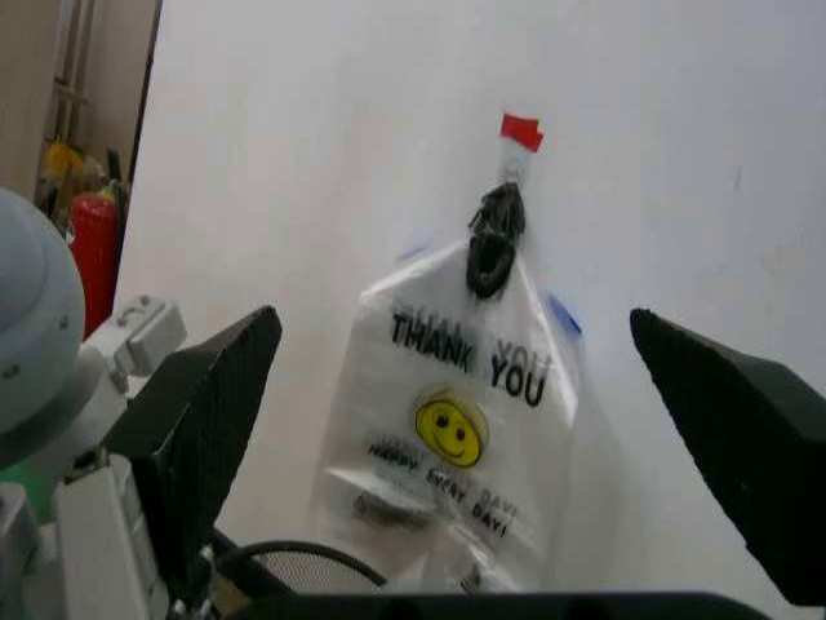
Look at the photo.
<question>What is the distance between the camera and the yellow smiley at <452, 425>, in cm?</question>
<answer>59.0 cm</answer>
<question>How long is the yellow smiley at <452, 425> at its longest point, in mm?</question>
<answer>105 mm</answer>
